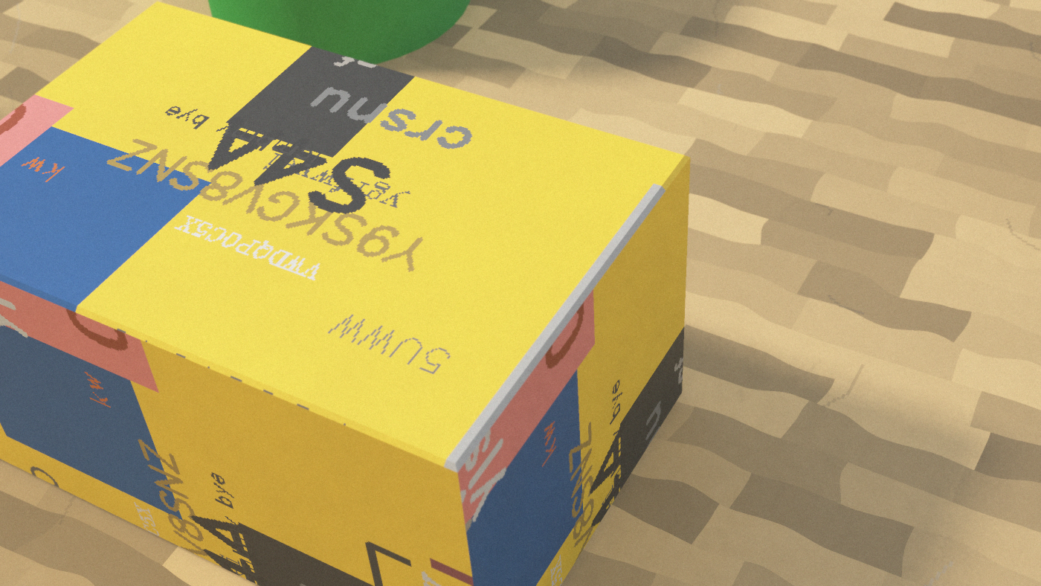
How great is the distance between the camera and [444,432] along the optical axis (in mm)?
203

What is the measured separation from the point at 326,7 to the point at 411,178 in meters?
0.141

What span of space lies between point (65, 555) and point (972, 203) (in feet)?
0.719

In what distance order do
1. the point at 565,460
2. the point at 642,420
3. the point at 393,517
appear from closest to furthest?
1. the point at 393,517
2. the point at 565,460
3. the point at 642,420

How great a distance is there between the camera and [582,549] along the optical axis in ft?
0.864

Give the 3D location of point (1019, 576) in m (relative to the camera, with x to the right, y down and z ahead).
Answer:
(0.092, 0.052, 0.255)

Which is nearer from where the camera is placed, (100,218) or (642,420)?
(100,218)

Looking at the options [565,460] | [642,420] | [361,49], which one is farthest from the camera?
[361,49]

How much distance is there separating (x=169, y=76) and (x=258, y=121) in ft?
0.084

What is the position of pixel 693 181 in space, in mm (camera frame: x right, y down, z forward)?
(43, -28, 342)

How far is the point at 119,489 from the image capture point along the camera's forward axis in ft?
0.874

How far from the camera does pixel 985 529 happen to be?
0.263 metres

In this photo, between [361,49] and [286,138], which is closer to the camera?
[286,138]

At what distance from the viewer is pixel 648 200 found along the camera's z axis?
238 mm

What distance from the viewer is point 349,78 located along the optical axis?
270mm

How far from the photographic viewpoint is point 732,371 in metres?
0.296

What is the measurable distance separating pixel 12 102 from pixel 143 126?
0.141 meters

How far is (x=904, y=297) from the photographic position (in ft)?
1.013

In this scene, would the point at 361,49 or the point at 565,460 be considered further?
the point at 361,49

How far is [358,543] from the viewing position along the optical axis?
0.229 metres

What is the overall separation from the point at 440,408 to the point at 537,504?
35mm

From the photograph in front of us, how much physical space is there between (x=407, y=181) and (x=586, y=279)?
0.041 meters

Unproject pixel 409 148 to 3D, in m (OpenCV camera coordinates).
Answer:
(-0.020, -0.027, 0.252)
